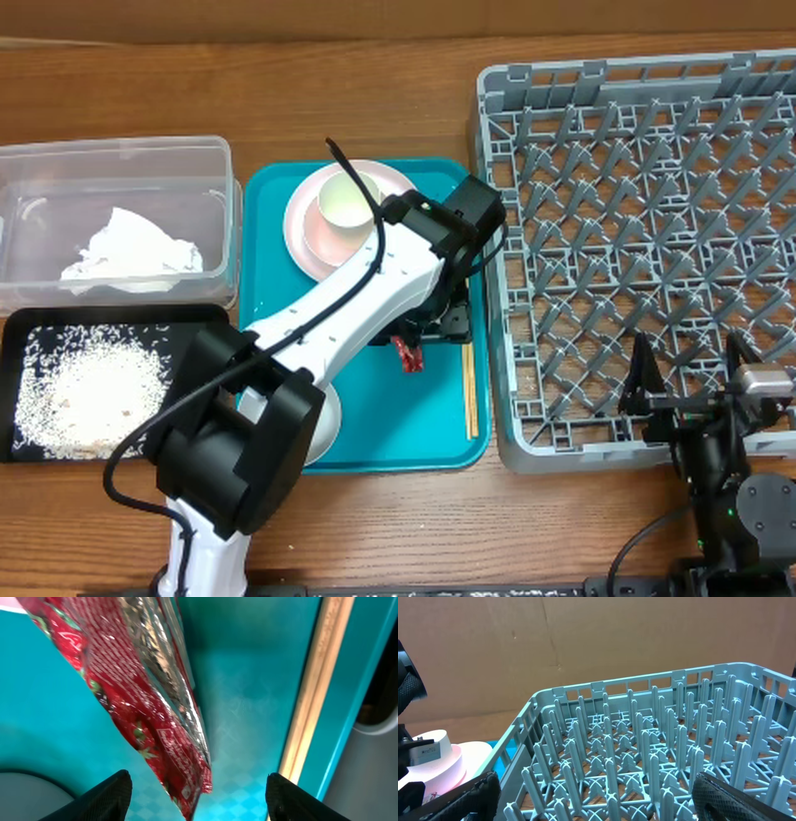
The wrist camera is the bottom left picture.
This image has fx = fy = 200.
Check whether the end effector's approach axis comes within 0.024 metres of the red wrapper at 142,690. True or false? False.
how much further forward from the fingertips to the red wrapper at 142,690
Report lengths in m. Something like 0.005 metres.
